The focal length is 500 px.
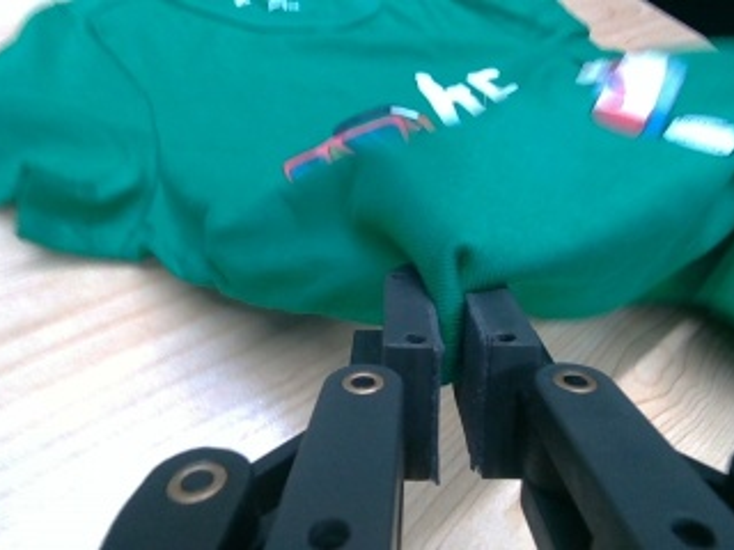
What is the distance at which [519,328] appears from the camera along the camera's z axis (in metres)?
0.08

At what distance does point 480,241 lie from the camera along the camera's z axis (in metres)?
0.09

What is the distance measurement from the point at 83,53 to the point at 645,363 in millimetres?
287

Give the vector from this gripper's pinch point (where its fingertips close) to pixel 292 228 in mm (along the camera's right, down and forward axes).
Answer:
(-35, -21, 27)

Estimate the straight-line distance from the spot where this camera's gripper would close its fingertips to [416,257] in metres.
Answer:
0.02

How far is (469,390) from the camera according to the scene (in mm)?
87

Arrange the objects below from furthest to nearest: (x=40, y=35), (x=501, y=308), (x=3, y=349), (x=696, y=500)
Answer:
(x=40, y=35) > (x=3, y=349) > (x=501, y=308) > (x=696, y=500)

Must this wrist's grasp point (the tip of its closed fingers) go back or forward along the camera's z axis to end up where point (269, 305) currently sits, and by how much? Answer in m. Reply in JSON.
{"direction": "forward", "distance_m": 0.048}

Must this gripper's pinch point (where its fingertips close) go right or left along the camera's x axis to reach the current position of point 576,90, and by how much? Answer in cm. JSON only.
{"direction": "right", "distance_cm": 4.2}

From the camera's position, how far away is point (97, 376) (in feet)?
0.50

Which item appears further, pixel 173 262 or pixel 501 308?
pixel 173 262

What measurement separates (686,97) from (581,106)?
29 millimetres

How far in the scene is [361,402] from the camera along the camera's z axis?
6.6cm

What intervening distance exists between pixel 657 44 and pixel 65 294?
469 mm

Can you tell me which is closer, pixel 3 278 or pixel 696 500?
pixel 696 500

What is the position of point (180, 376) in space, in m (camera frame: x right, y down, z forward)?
(-0.059, 0.032, 0.158)

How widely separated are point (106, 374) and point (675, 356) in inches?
8.41

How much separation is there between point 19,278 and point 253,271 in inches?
3.21

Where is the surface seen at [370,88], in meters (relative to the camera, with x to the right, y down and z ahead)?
(0.002, -0.104, 0.276)

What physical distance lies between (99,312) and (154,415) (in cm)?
4.2

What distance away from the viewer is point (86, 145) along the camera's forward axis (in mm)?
204

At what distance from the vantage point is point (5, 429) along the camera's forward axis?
0.14 m

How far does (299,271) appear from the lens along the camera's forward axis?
0.14 meters

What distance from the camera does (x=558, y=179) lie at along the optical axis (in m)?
0.10

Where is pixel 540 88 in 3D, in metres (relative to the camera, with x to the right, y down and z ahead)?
(0.047, -0.050, 0.132)

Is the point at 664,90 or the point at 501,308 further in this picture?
the point at 664,90

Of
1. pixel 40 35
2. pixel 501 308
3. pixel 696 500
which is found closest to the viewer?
pixel 696 500
